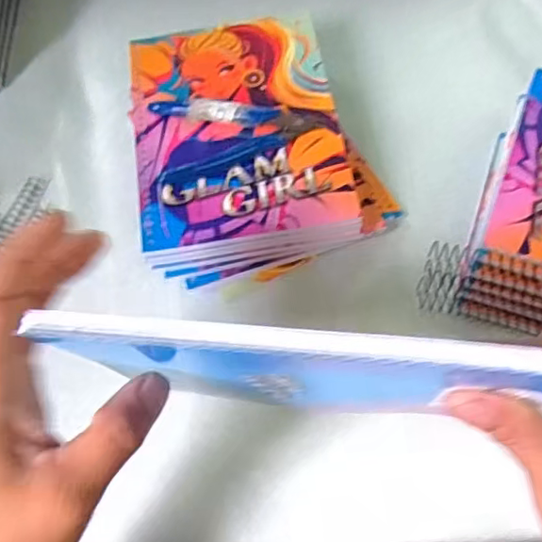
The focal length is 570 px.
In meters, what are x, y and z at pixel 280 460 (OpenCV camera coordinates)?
(0.006, 0.118, 0.351)

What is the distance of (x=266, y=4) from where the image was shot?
53.8cm

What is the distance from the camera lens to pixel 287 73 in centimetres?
43.1

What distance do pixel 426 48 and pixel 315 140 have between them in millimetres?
174

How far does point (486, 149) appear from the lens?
0.441 m

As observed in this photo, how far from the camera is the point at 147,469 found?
1.155 feet

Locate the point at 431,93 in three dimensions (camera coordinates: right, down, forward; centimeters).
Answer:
(13.3, -14.7, 47.5)

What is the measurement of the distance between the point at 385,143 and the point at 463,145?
59 millimetres

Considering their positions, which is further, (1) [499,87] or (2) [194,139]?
(1) [499,87]

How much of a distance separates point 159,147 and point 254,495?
245mm

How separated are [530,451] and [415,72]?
36.7 cm

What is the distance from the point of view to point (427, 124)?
18.11 inches

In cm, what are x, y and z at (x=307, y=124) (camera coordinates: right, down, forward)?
(2.6, -10.4, 40.8)

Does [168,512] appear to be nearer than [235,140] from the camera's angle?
Yes

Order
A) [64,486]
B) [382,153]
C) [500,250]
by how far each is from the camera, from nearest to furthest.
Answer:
[64,486] < [500,250] < [382,153]

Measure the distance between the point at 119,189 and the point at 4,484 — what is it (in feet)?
0.953

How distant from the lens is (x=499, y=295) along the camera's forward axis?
1.171 feet

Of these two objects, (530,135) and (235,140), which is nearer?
(530,135)

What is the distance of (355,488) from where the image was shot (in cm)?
34.6

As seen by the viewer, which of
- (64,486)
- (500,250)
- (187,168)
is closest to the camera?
(64,486)

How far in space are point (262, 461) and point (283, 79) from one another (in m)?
0.273

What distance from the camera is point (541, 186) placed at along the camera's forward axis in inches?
13.84

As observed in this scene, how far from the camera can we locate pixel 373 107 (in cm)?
47.2
